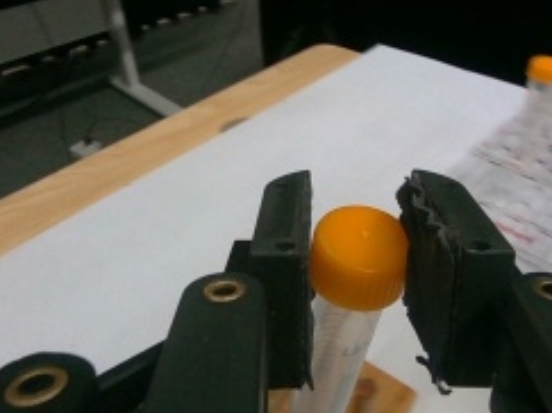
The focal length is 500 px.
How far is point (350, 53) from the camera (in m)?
0.69
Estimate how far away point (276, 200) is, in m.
0.09
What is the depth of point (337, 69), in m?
0.66
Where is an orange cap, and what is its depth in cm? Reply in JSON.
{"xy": [357, 248], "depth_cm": 8.4}
